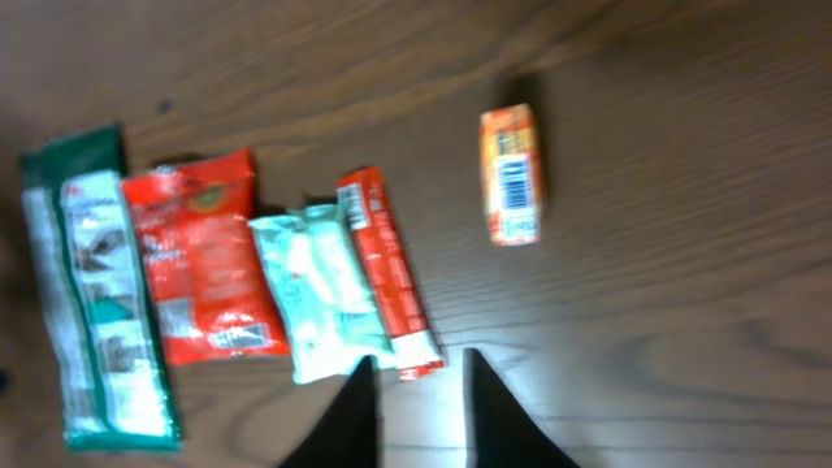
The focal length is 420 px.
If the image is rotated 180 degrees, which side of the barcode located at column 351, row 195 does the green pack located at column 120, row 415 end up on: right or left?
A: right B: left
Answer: A
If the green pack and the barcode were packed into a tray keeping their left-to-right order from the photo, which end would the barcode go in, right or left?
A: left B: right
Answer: B
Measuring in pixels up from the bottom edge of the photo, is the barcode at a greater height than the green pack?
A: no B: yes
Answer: B
